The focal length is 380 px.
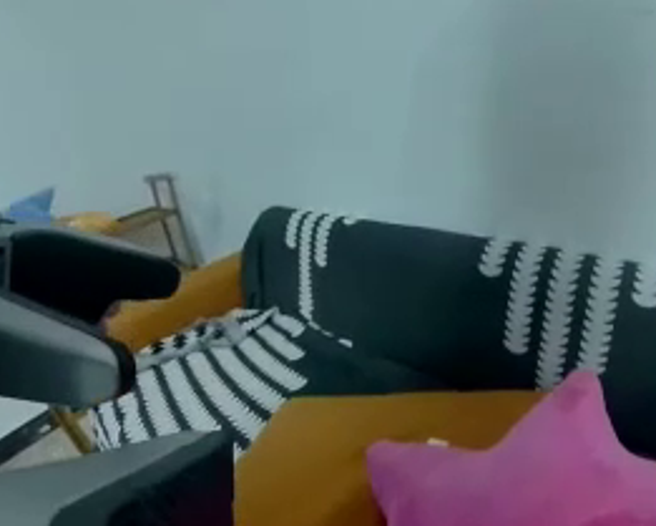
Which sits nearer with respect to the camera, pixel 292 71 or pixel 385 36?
pixel 385 36

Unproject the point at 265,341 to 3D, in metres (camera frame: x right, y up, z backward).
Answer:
(-0.175, -0.211, -1.075)

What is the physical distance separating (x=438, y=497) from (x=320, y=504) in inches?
7.65

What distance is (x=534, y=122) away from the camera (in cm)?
53.8

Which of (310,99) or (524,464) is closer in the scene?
(524,464)

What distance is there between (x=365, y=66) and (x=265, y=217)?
0.586m

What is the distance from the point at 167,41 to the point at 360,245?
4.360 feet

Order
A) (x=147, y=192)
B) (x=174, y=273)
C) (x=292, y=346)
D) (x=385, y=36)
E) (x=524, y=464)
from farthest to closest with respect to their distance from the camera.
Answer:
(x=147, y=192) > (x=292, y=346) > (x=385, y=36) > (x=524, y=464) > (x=174, y=273)

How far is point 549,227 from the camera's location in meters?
0.575

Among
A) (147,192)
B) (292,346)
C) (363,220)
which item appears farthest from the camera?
(147,192)

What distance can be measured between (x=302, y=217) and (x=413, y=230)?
0.380 meters

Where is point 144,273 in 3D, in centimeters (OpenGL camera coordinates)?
(-10.5, -0.6, -22.3)

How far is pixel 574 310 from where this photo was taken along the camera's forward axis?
1.692 ft

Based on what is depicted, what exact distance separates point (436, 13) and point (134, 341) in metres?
1.062

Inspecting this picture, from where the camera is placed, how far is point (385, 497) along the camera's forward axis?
0.350 m

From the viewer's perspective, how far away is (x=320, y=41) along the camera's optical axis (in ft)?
2.794

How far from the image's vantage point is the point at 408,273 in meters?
0.785

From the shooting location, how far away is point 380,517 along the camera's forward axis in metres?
0.392

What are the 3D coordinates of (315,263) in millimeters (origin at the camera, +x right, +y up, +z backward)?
(-34, 0, -1028)

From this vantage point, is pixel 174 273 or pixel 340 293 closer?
pixel 174 273

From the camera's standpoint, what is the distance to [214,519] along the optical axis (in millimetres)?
102

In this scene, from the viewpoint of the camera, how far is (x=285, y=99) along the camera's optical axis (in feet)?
3.332

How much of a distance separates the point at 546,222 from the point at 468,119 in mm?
237
